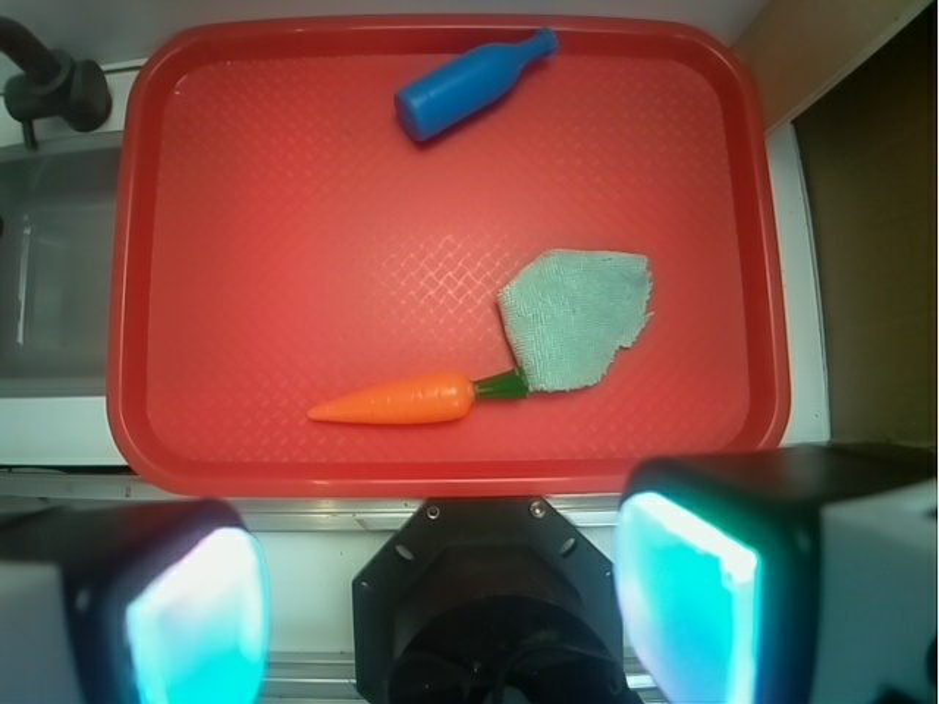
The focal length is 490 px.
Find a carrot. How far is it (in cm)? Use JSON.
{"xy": [437, 396], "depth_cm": 26.7}
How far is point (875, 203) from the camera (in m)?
0.266
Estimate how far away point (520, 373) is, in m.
0.273
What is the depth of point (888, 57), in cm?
23.5
